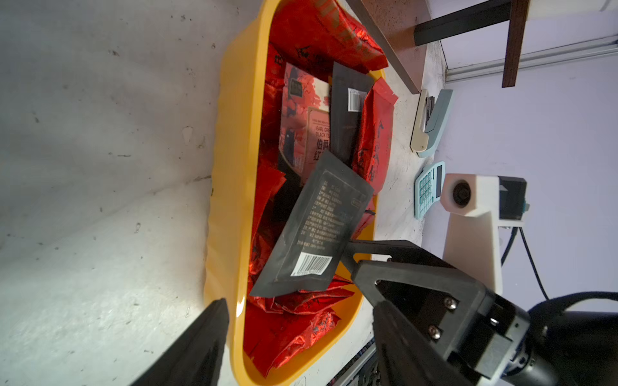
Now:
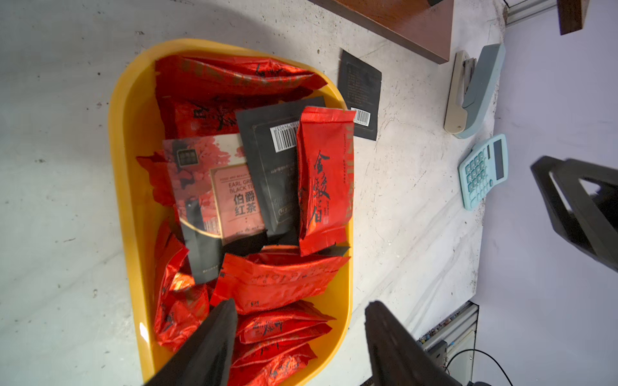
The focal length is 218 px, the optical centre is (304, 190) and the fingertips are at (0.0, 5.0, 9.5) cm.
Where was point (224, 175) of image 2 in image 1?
[315, 117]
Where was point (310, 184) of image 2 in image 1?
[373, 144]
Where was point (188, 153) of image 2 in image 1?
[296, 84]
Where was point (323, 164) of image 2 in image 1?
[380, 132]
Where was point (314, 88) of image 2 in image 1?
[371, 69]
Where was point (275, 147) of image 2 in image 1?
[348, 106]
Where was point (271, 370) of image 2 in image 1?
[314, 324]
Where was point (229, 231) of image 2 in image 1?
[306, 173]
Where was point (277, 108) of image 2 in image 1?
[354, 73]
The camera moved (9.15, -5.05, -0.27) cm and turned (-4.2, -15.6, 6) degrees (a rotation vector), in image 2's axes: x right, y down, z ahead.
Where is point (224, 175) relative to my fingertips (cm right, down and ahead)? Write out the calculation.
Match in image 1: (315, 117)
Lens distortion: small
Without the rotation = (315, 117) rotated by (4.2, 15.6, -6) degrees = (369, 91)
Disparity in x = 369 − 224 = 145 px
Pixels from centre = 369 − 304 = 65 px
Depth = (focal length × move right − pixels from centre × move ahead) / disparity = (218 × 9.15 − 65 × (-0.27)) / 145 = (1994.7 − (-17.55)) / 145 = 2012.25 / 145 = 13.9 cm
Right of the camera = (x − centre x) × depth / focal length = (224 − 304) × 13.9 / 218 = -5.1 cm
Down from the camera = (y − centre y) × depth / focal length = (175 − 190) × 13.9 / 218 = -1.0 cm
Offset = (right, down, depth) − fingertips = (-5.1, -1.0, 13.9) − (0.0, 5.0, 9.5) = (-5.1, -6.0, 4.4) cm
Between the fingers? no
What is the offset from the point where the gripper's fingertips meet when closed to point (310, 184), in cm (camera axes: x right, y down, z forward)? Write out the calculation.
Match in image 1: (373, 144)
Lens distortion: small
Without the rotation = (373, 144) rotated by (4.2, 15.6, -6) degrees = (441, 108)
Disparity in x = 441 − 310 = 131 px
Pixels from centre = 441 − 304 = 137 px
Depth = (focal length × move right − pixels from centre × move ahead) / disparity = (218 × 9.15 − 137 × (-0.27)) / 131 = (1994.7 − (-36.99)) / 131 = 2031.69 / 131 = 15.5 cm
Right of the camera = (x − centre x) × depth / focal length = (310 − 304) × 15.5 / 218 = 0.4 cm
Down from the camera = (y − centre y) × depth / focal length = (184 − 190) × 15.5 / 218 = -0.4 cm
Offset = (right, down, depth) − fingertips = (0.4, -0.4, 15.5) − (0.0, 5.0, 9.5) = (0.4, -5.4, 6.0) cm
Between the fingers? no
